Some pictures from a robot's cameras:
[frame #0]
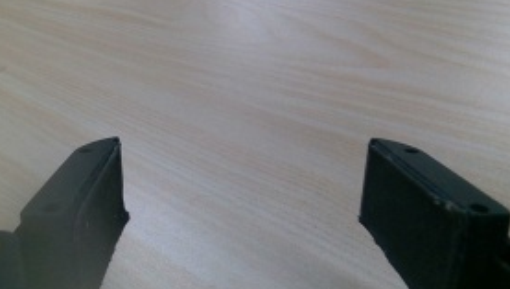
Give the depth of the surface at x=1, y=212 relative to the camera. About 163 millimeters.
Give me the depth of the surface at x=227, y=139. About 177 millimeters.
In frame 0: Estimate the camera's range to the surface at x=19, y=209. About 163 millimeters.
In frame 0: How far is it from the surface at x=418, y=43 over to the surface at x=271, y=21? About 77 millimeters.
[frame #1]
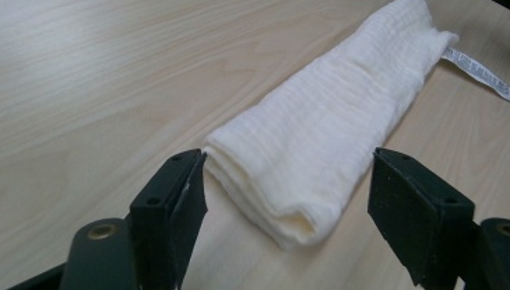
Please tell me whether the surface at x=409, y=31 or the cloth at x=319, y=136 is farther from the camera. The surface at x=409, y=31.
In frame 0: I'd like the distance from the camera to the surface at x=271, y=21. About 230 millimeters.
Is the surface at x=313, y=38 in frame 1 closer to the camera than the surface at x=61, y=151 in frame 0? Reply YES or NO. NO.
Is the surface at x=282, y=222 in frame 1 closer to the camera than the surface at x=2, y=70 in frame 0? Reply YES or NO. YES.
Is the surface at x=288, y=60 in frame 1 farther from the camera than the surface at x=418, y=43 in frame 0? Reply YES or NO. YES.
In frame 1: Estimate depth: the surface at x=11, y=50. About 189 millimeters.
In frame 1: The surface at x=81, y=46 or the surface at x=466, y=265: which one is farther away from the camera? The surface at x=81, y=46.
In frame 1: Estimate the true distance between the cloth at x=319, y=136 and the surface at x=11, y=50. About 196 millimeters.
